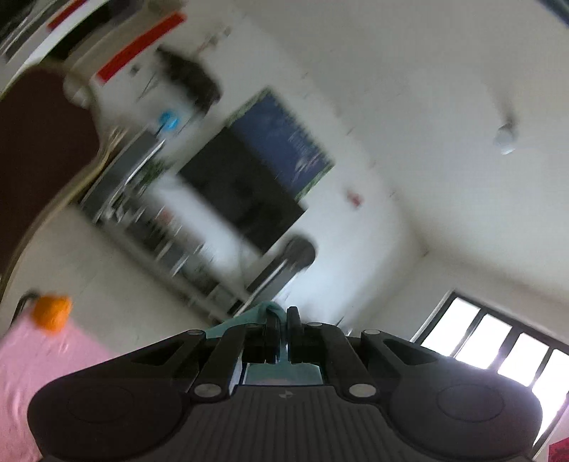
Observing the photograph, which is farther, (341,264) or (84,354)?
(341,264)

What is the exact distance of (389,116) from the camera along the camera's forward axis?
7.029ft

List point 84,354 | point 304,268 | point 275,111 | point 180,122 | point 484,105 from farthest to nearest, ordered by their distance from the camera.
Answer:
1. point 304,268
2. point 275,111
3. point 180,122
4. point 484,105
5. point 84,354

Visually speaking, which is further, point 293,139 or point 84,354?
point 293,139

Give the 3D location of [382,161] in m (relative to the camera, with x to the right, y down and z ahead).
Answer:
(1.091, -1.021, 2.772)

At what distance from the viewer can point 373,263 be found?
320.8 cm

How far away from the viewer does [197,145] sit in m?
2.230

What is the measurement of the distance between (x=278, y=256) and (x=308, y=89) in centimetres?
184.5

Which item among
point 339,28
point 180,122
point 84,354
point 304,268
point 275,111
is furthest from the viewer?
point 304,268

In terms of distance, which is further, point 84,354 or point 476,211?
point 476,211

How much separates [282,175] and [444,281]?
2.381 metres

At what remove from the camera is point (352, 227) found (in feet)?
9.834

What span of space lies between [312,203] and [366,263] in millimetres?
1045

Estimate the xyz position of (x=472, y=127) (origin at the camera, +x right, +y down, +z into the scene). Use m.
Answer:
(1.430, -0.959, 1.504)

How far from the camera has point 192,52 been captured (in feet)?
6.356

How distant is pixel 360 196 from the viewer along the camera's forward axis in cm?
294.6

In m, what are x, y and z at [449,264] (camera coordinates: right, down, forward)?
(2.156, 0.181, 3.043)

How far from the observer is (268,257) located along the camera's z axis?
9.019 feet

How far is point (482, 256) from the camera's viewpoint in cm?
243.6

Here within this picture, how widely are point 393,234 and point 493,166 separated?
173.7cm

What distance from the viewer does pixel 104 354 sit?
0.561 m

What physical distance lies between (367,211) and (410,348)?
3124 mm

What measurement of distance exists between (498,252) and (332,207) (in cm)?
195.8
